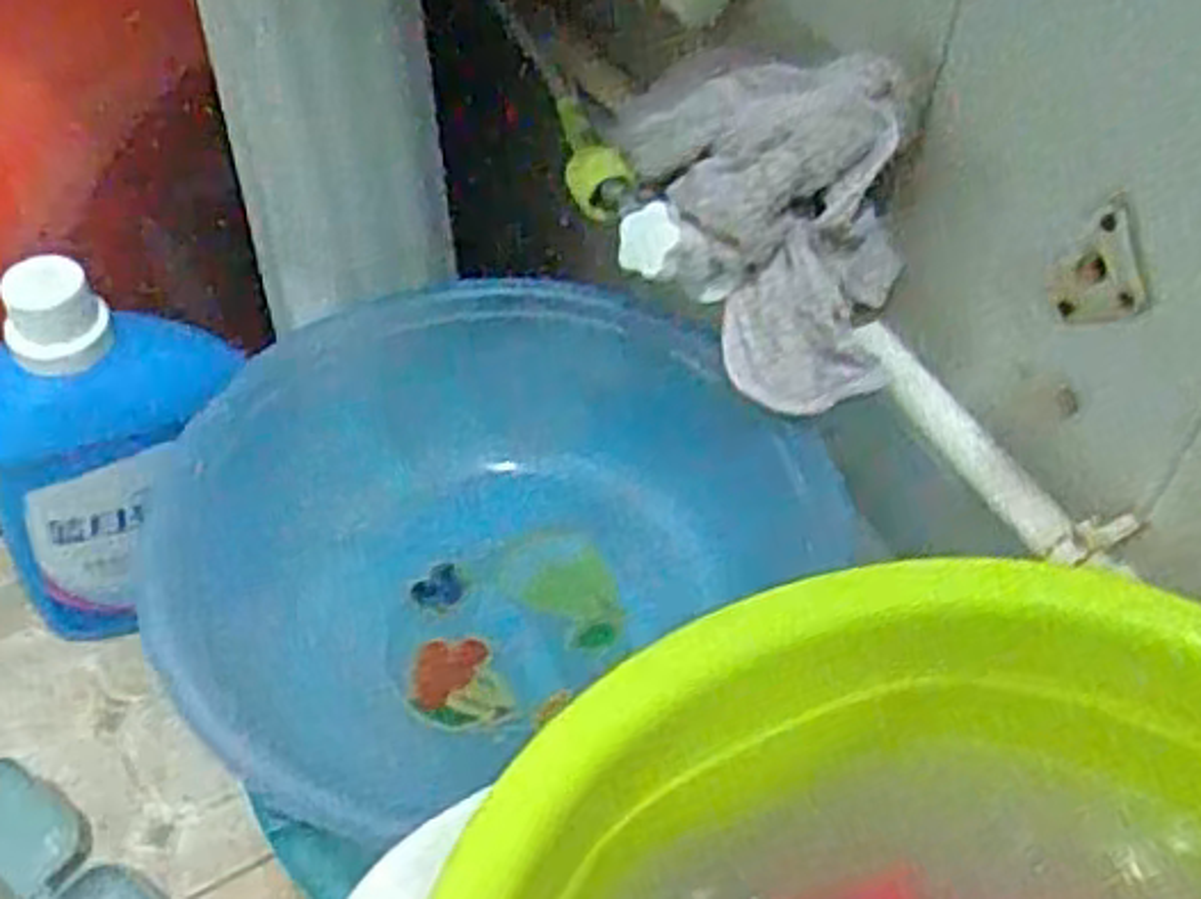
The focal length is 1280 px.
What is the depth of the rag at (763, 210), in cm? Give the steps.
Edge pixels: (784, 61), (784, 414)
True size ≈ 17.5 cm
Apparent size = 414 - 61 = 353 px
Depth = focal length * true size / apparent size = 1280 * 17.5 / 353 = 63.5 cm
